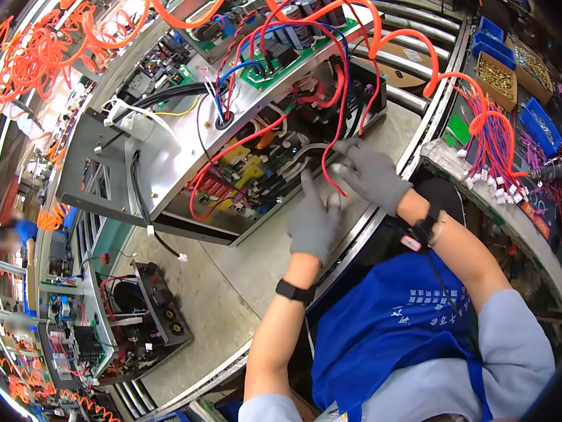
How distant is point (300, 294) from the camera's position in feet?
1.029

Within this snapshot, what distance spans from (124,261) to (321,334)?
33.26 inches

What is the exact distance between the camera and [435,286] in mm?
320

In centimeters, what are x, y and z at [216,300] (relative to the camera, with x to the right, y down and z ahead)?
(-16.0, 23.0, 50.0)

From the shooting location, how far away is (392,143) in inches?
16.59

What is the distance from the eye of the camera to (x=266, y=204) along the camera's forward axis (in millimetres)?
496

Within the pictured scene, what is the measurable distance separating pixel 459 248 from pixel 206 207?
1.502 ft

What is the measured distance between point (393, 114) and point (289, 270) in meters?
0.428

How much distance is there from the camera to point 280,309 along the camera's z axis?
0.305 metres

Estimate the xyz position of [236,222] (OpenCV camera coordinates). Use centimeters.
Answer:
(-10.5, 2.7, 50.1)

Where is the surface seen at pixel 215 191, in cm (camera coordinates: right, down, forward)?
(-10.8, -3.2, 34.8)

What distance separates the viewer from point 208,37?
0.800ft

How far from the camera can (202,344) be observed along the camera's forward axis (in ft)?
1.573

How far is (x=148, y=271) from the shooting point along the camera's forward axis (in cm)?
53.8

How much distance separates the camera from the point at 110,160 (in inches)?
11.67
